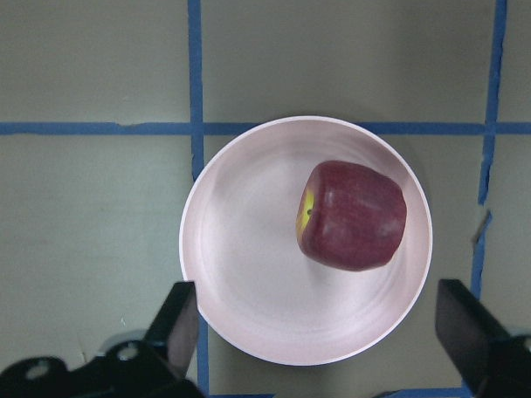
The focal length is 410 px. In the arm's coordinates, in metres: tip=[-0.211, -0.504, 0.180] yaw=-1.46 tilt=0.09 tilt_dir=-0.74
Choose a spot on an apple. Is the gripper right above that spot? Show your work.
Apple: at (350, 224)
Spot straight below the gripper: (291, 208)
Gap right in the image ≈ 0.034 m
Gap up in the image ≈ 0.003 m
Image right, in the arm's axes = (cos(yaw), sin(yaw)) = (cos(-1.46), sin(-1.46)) = (0.111, -0.994)
Image up, in the arm's axes = (-sin(yaw), cos(yaw)) = (0.994, 0.111)
Move = gap right × image right + gap up × image up = 0.034 × (0.111, -0.994) + 0.003 × (0.994, 0.111) = (0.007, -0.033) m
Target = tip + move = (-0.211, -0.504) + (0.007, -0.033) = (-0.204, -0.537) m
Length of the move = √(0.007² + (-0.033)²) = 0.034 m
Lined up (within 0.02 m)? 0.034 ≥ 0.02, so no
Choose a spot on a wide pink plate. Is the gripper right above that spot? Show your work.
Wide pink plate: at (290, 310)
Spot straight below the gripper: (291, 208)
Gap right in the image ≈ -0.002 m
Gap up in the image ≈ -0.087 m
Image right, in the arm's axes = (cos(yaw), sin(yaw)) = (cos(-1.46), sin(-1.46)) = (0.111, -0.994)
Image up, in the arm's axes = (-sin(yaw), cos(yaw)) = (0.994, 0.111)
Move = gap right × image right + gap up × image up = -0.002 × (0.111, -0.994) + (-0.087) × (0.994, 0.111) = (-0.087, -0.008) m
Target = tip + move = (-0.211, -0.504) + (-0.087, -0.008) = (-0.298, -0.512) m
Length of the move = √((-0.087)² + (-0.008)²) = 0.087 m
Lined up (within 0.02 m)? 0.087 ≥ 0.02, so no
